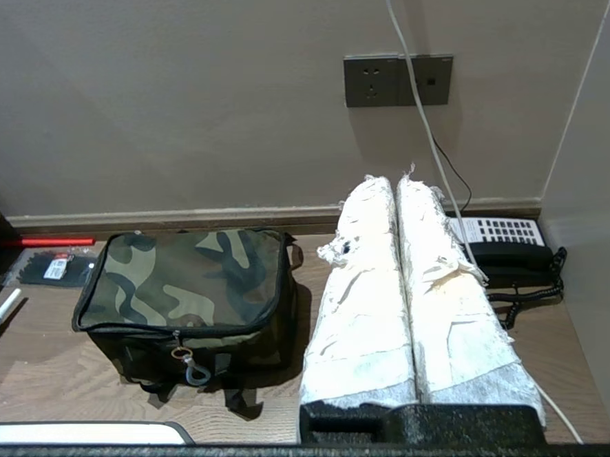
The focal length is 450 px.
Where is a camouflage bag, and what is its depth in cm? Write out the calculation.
Position in the image: (187, 281)
Endpoints: (182, 380), (187, 231)
Size in pixels = sqrt((187 - 182)^2 + (380 - 231)^2) = 149 px
Actual size: about 25.0 cm
Distance = focal length * actual size / size in pixels = 450 * 25.0 / 149 = 75.5 cm
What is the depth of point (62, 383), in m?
0.789
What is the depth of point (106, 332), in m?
0.664
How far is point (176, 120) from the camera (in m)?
0.797
